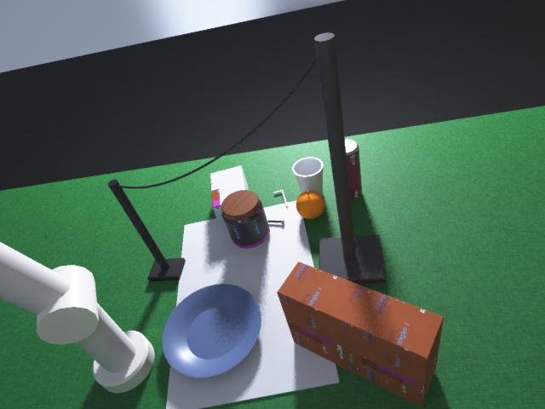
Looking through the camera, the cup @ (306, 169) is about 92 cm away.
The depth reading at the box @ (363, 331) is 50 cm.
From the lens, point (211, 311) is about 74 cm away.
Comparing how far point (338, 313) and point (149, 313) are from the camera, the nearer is point (338, 313).
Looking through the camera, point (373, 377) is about 58 cm away.
